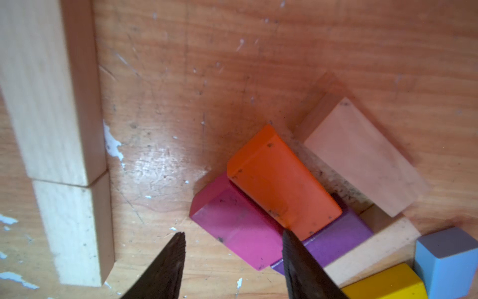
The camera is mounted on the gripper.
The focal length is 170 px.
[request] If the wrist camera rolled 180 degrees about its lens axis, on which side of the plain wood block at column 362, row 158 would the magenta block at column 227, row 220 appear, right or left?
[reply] right
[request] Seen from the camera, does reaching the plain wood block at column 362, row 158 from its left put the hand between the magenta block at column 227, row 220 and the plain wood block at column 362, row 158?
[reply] yes
